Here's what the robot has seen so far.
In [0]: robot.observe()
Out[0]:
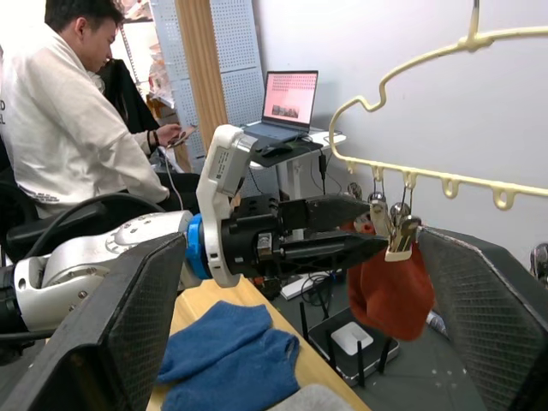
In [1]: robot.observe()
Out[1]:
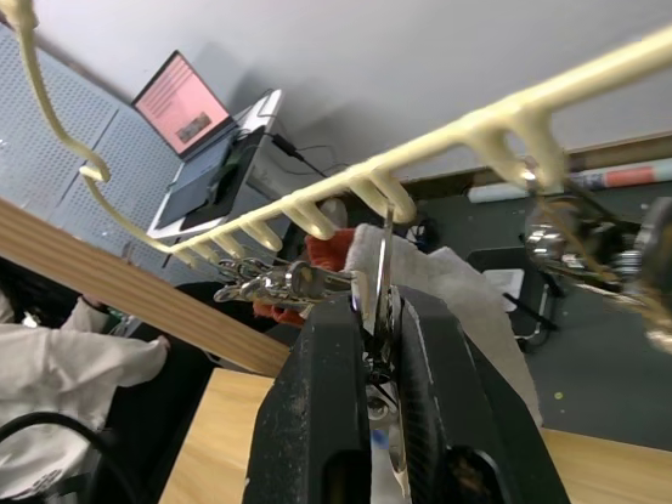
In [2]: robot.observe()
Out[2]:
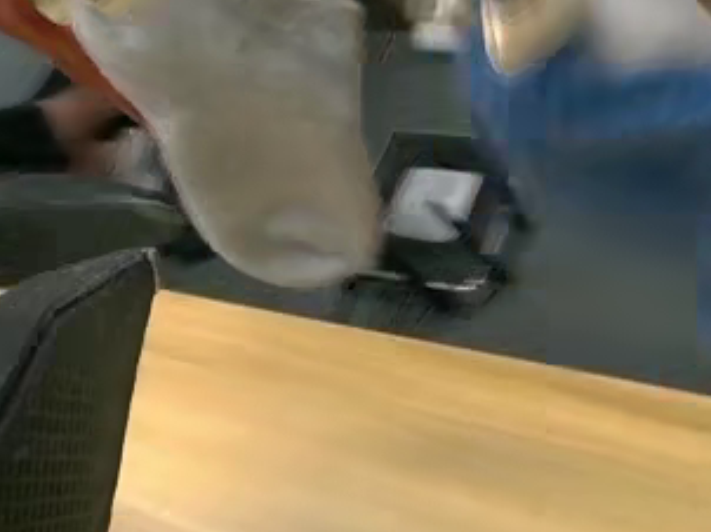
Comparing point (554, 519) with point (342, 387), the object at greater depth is point (342, 387).
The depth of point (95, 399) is 0.089 m.
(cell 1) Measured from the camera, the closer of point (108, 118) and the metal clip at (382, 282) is the metal clip at (382, 282).
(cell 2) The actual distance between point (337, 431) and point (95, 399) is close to 0.308 m.
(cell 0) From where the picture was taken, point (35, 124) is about 0.938 m away.
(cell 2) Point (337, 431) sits 0.391 m from the camera.
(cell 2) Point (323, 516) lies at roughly 0.376 m from the camera.
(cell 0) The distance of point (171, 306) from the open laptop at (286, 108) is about 1.442 m.
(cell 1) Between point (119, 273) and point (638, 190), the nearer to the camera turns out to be point (119, 273).
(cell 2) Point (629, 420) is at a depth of 0.335 m.
